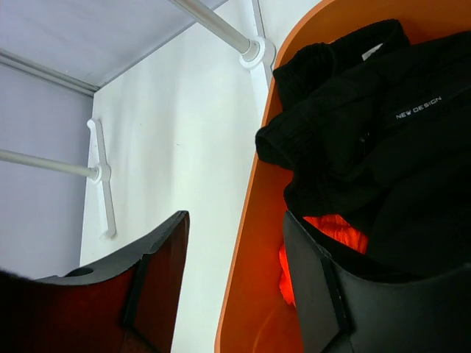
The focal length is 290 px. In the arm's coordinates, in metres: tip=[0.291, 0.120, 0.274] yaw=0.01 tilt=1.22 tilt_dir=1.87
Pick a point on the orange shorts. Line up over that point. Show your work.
Orange shorts: at (335, 228)
Where the gripper would land: (372, 236)
Error right in the image ≈ 0.002 m
Error up in the image ≈ 0.003 m
Image right, in the arm's axes = (cos(yaw), sin(yaw)) = (cos(0.01), sin(0.01)) = (1.000, 0.010)
Image up, in the arm's axes = (-sin(yaw), cos(yaw)) = (-0.010, 1.000)
Move = error right * image right + error up * image up = 0.002 * (1.000, 0.010) + 0.003 * (-0.010, 1.000) = (0.002, 0.003) m
Target = tip + move = (0.291, 0.120) + (0.002, 0.003) = (0.293, 0.123) m
Length of the move = sqrt(0.002^2 + 0.003^2) = 0.004 m
Lined up before moving (within 0.02 m)? 0.004 < 0.02, so yes
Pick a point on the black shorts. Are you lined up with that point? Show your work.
Black shorts: at (368, 132)
Where the gripper would land: (372, 236)
Error right in the image ≈ 0.045 m
Error up in the image ≈ 0.074 m
Image right, in the arm's axes = (cos(yaw), sin(yaw)) = (cos(0.01), sin(0.01)) = (1.000, 0.010)
Image up, in the arm's axes = (-sin(yaw), cos(yaw)) = (-0.010, 1.000)
Move = error right * image right + error up * image up = 0.045 * (1.000, 0.010) + 0.074 * (-0.010, 1.000) = (0.044, 0.074) m
Target = tip + move = (0.291, 0.120) + (0.044, 0.074) = (0.335, 0.194) m
Length of the move = sqrt(0.044^2 + 0.074^2) = 0.086 m
Lined up (within 0.02 m)? 0.086 >= 0.02, so no
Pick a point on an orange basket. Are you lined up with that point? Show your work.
Orange basket: at (254, 243)
Where the gripper would land: (372, 236)
Error right in the image ≈ -0.066 m
Error up in the image ≈ -0.008 m
Image right, in the arm's axes = (cos(yaw), sin(yaw)) = (cos(0.01), sin(0.01)) = (1.000, 0.010)
Image up, in the arm's axes = (-sin(yaw), cos(yaw)) = (-0.010, 1.000)
Move = error right * image right + error up * image up = -0.066 * (1.000, 0.010) + (-0.008) * (-0.010, 1.000) = (-0.066, -0.009) m
Target = tip + move = (0.291, 0.120) + (-0.066, -0.009) = (0.225, 0.111) m
Length of the move = sqrt((-0.066)^2 + (-0.009)^2) = 0.067 m
Lined up (within 0.02 m)? 0.067 >= 0.02, so no
